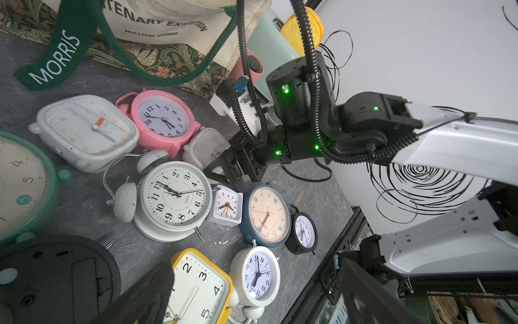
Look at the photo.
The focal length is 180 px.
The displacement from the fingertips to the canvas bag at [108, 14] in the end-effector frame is 19.0 centimeters to the left, 14.4 centimeters up and 22.6 centimeters forward.
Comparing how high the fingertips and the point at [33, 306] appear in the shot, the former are higher.
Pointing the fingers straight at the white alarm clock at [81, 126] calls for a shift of 23.6 centimeters to the left and 2.0 centimeters up.
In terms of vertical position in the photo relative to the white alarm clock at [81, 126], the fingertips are further down.
